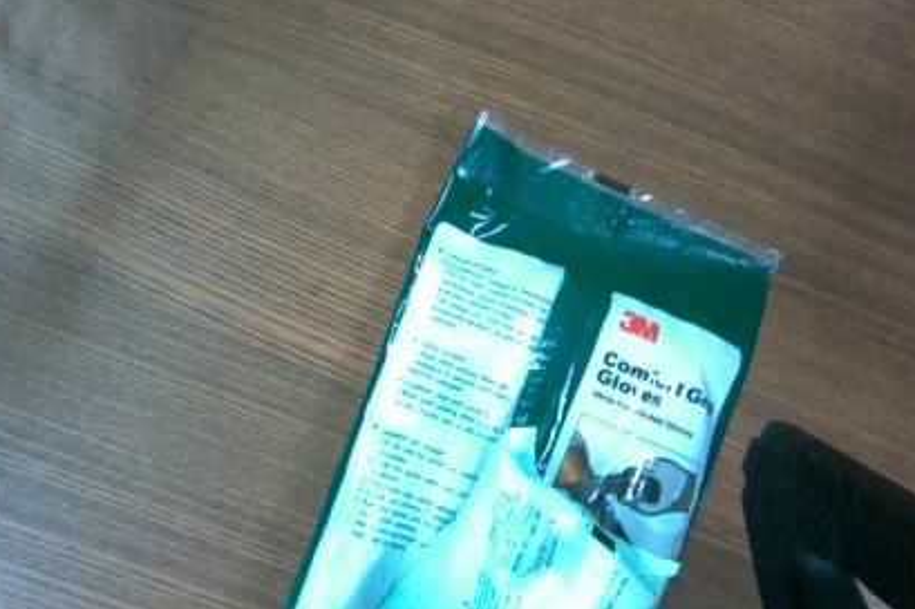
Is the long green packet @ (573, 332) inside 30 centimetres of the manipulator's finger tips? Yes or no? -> yes
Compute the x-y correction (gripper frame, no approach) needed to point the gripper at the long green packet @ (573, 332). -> right 7.6 centimetres and down 8.5 centimetres
